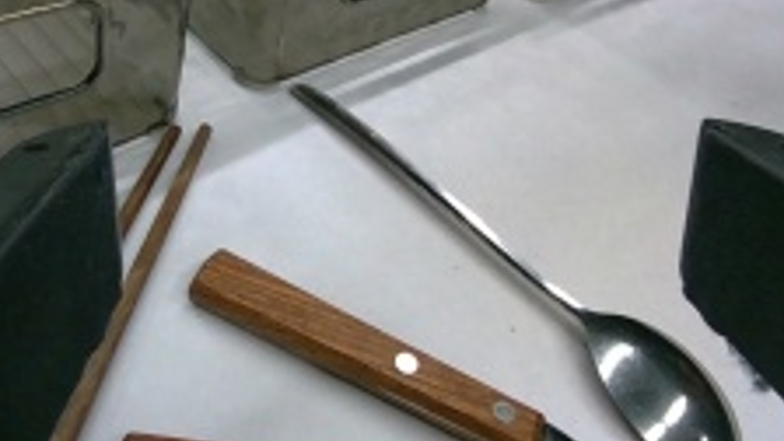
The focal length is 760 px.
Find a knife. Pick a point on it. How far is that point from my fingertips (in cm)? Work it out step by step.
Where the fingertips would meet: pixel (407, 159), depth ≈ 11.4 cm
Knife: pixel (236, 292), depth ≈ 20.5 cm
Forward = object depth − fingertip depth = 20.5 − 11.4 = 9.1 cm
Right of the fingertips ≈ -3.8 cm
Down from the fingertips ≈ 4.2 cm
Distance = √(forward² + right² + down²) = √(9.1² + (-3.8)² + 4.2²) = 10.7 cm
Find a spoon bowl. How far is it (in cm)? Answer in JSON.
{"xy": [666, 397], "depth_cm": 21.8}
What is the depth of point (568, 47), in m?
0.36
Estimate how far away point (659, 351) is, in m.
0.23
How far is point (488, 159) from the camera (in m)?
0.29
